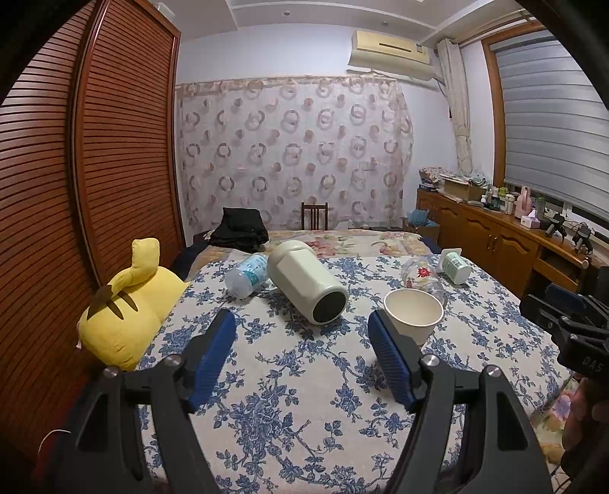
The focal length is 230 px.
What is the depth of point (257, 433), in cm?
17.1
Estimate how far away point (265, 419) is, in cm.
18.7
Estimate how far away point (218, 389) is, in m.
0.22
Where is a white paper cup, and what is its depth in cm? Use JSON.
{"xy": [413, 311], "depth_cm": 24.8}
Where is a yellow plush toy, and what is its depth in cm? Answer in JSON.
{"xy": [128, 311], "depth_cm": 47.6}
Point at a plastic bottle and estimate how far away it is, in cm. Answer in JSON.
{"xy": [248, 275], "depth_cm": 38.0}
